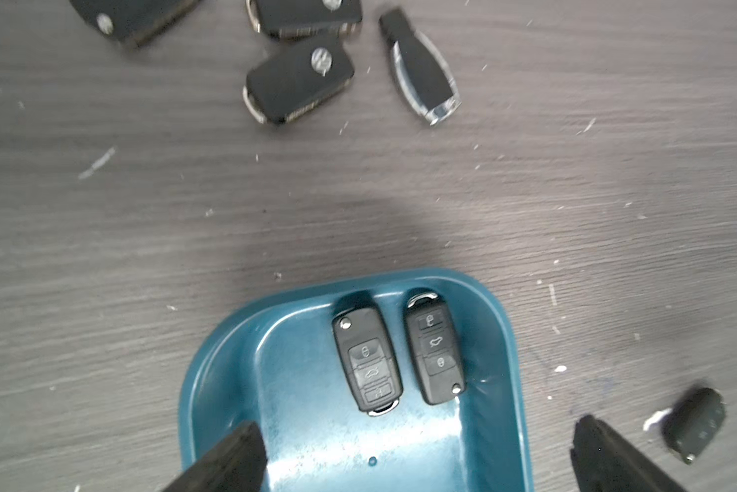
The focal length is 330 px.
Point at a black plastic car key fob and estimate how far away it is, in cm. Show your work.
Pixel: (418, 63)
Opposite edges: (394, 78), (438, 51)
Size in the image = √((438 − 394)² + (78 − 51)²) = 52 px
Actual size ≈ 3.7 cm
Depth = focal length × actual size ÷ size in the image = 330 × 3.7 ÷ 52 = 23.5 cm
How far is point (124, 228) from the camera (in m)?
0.194
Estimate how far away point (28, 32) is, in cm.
18.3
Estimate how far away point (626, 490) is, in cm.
7.5
